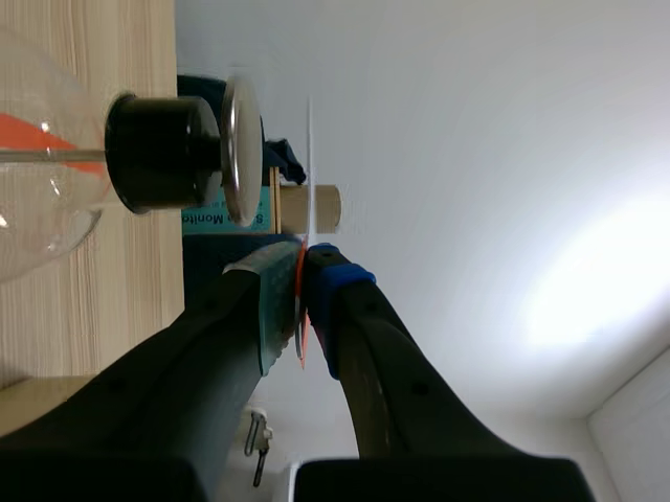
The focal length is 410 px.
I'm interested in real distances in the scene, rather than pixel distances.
**Question:** Give an estimate of the distance between point (621, 344) and point (429, 322).
**Answer:** 0.85 m.

**Question:** Which is closest to the camera between point (454, 85) and point (370, 184)?
**Answer:** Point (454, 85).

**Question:** Which one is less deep in the scene, point (48, 77) or point (584, 64)?
**Answer:** Point (48, 77).

**Question:** How far off is point (621, 344) from whoever took this picture?
**Answer:** 1.70 m.

**Question:** Estimate the true distance between point (454, 85) and point (584, 64).
**Answer:** 0.30 m.

**Question:** Quick one: point (619, 433) nearer the lens than point (429, 322)? Return a boolean.
**Answer:** False

**Question:** How distant is point (48, 77) from point (619, 433)?
**Answer:** 2.56 m.

